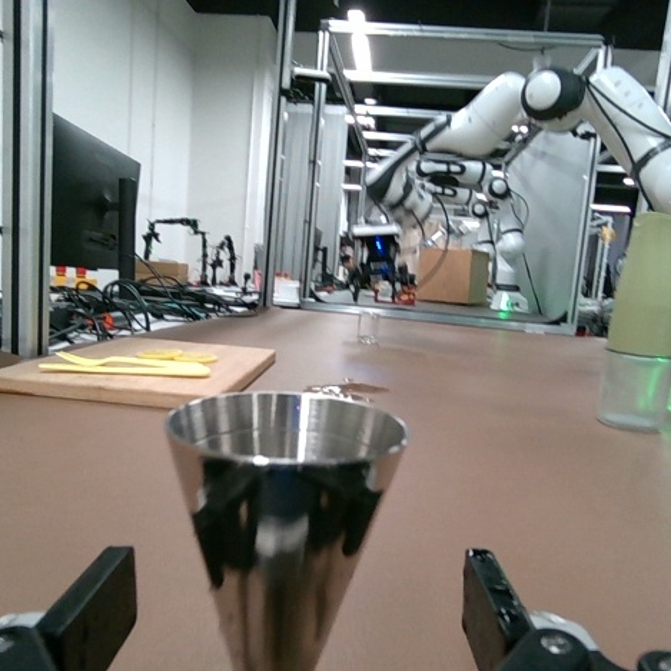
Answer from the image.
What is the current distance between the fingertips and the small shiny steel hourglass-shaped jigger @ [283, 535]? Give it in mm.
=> approximately 46 millimetres
